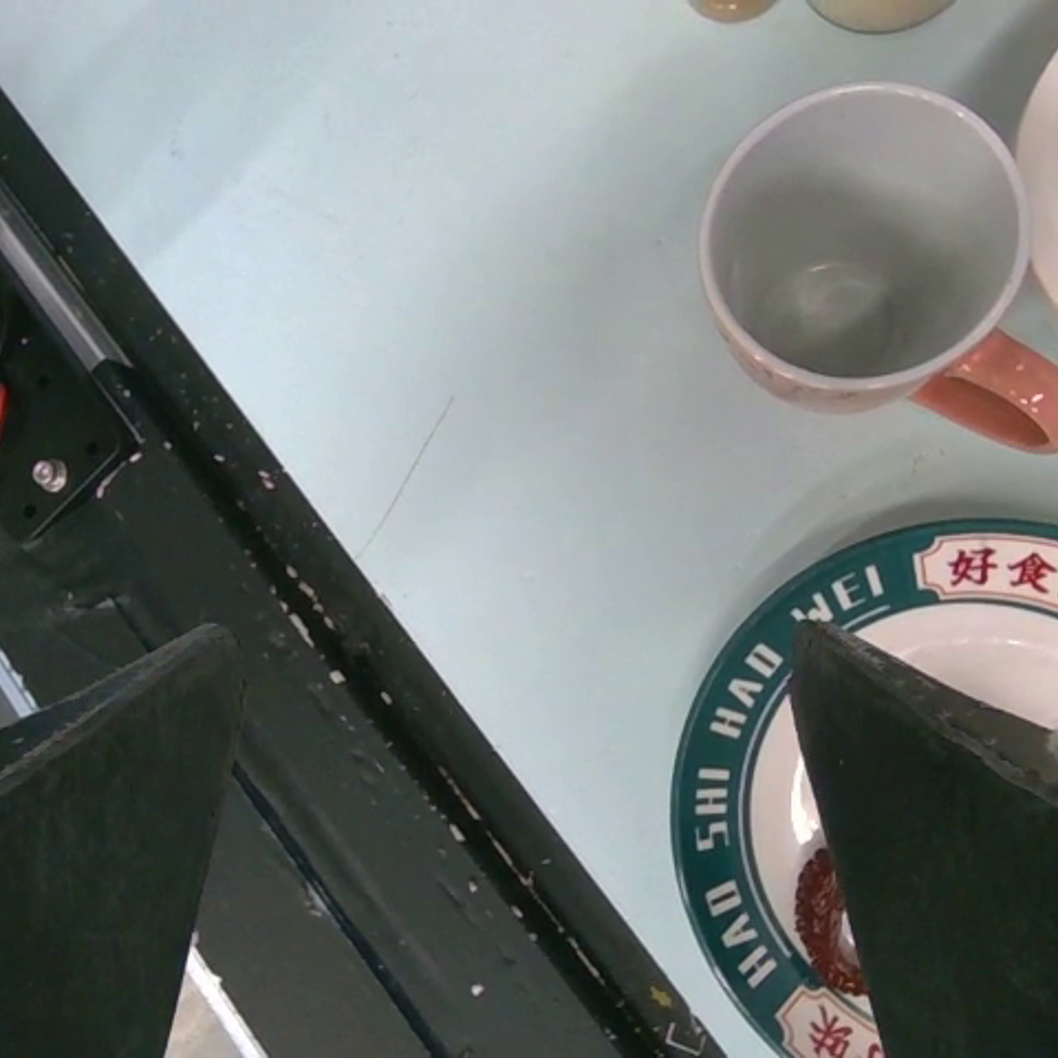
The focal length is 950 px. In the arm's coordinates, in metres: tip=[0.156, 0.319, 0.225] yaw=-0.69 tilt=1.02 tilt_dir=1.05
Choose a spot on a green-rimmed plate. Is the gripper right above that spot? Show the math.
Green-rimmed plate: at (1026, 607)
Where the gripper would land: (663, 639)
Offset right in the image ≈ 0.120 m
Offset up in the image ≈ 0.011 m
Image right, in the arm's axes = (cos(yaw), sin(yaw)) = (cos(-0.69), sin(-0.69)) = (0.771, -0.637)
Image up, in the arm's axes = (-sin(yaw), cos(yaw)) = (0.637, 0.771)
Move = offset right * image right + offset up * image up = 0.120 * (0.771, -0.637) + 0.011 * (0.637, 0.771) = (0.100, -0.068) m
New position = tip + move = (0.156, 0.319) + (0.100, -0.068) = (0.256, 0.251) m
Length of the move = sqrt(0.100^2 + (-0.068)^2) = 0.121 m
Lined up (within 0.02 m)? 0.121 >= 0.02, so no
